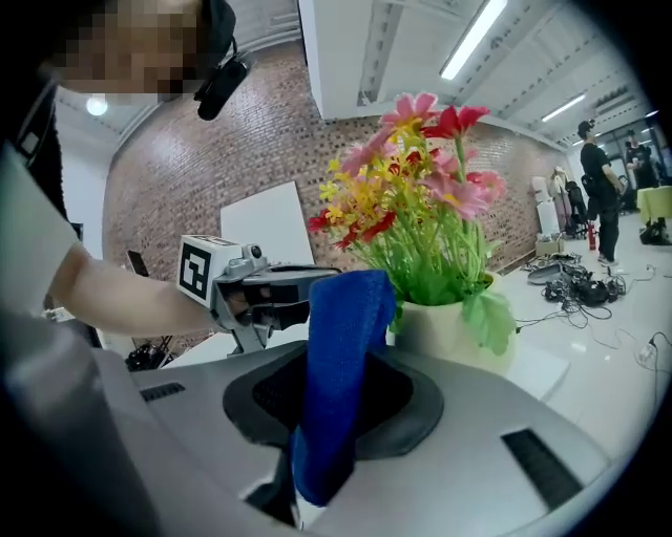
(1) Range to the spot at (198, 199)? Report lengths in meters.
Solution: Estimated at 1.487 m.
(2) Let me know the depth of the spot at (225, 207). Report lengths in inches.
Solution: 57.6 in, roughly.
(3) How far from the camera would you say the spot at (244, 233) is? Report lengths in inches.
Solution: Estimated at 55.2 in.
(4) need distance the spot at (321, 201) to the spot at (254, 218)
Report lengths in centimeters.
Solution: Approximately 69.0 cm.
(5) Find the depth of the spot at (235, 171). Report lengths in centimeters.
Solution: It's about 148.6 cm away.
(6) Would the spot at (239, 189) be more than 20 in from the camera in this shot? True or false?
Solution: True
